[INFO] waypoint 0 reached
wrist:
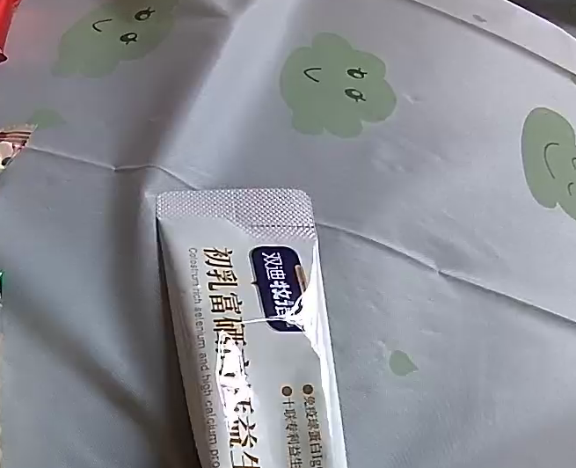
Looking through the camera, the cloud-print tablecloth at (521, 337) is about 153 millimeters away.
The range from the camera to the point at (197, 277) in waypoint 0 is 134 millimeters.
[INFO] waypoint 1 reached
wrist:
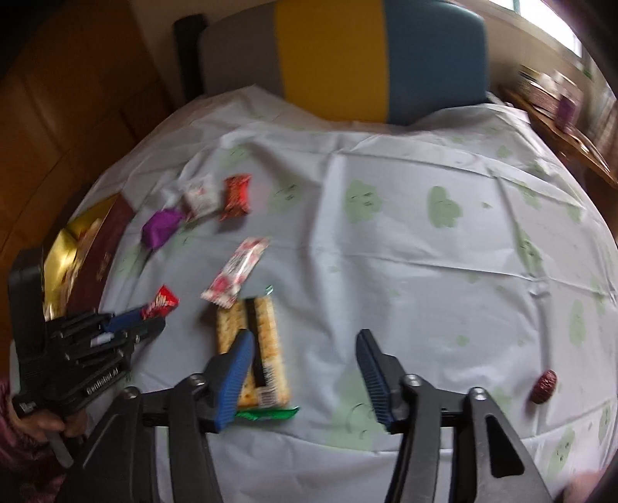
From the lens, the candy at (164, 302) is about 208 millimeters away.
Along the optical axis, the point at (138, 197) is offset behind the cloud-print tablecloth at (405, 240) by 132 millimeters.
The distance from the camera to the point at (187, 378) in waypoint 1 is 73 millimeters.
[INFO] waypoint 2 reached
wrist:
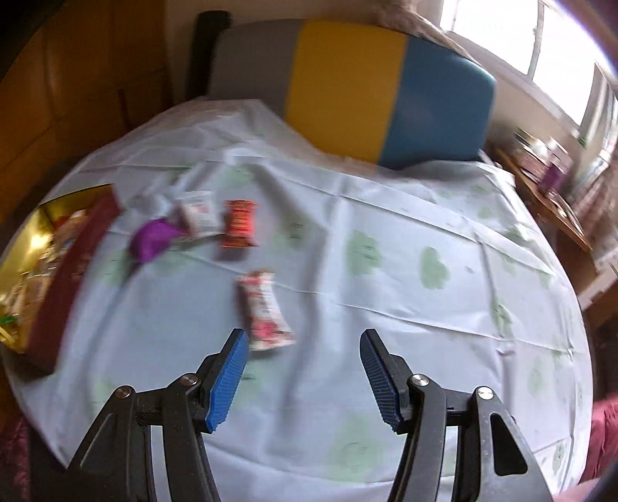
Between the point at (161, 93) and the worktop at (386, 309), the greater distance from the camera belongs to the point at (161, 93).
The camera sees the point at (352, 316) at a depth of 225 millimeters.
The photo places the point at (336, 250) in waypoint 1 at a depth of 222 millimeters.
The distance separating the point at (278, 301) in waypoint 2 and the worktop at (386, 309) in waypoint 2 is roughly 111 millimeters.
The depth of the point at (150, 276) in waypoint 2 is 222 millimeters.
